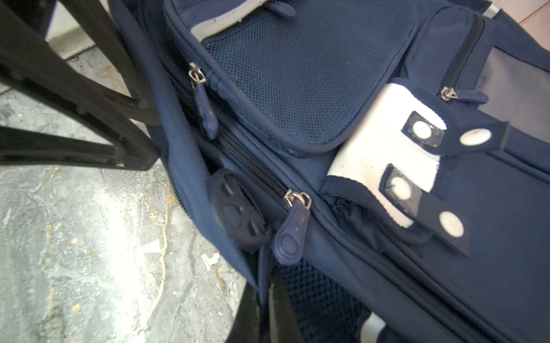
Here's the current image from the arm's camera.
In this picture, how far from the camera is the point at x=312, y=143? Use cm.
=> 11.2
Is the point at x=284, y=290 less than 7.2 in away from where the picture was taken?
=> yes
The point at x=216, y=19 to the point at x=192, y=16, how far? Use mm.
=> 14
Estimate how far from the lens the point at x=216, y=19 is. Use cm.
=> 11.6
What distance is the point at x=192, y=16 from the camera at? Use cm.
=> 11.1
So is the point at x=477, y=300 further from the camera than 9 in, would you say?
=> no
